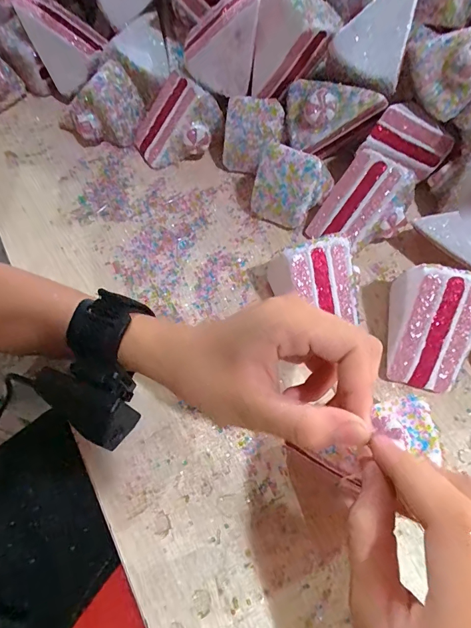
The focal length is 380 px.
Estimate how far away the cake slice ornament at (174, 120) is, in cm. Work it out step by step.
Endpoints: (205, 90), (151, 168)
True size: about 9.5 cm
Size in pixels = sqrt((205 - 151)^2 + (168 - 90)^2) = 95 px
Depth = focal length * true size / size in pixels = 380 * 9.5 / 95 = 38.0 cm
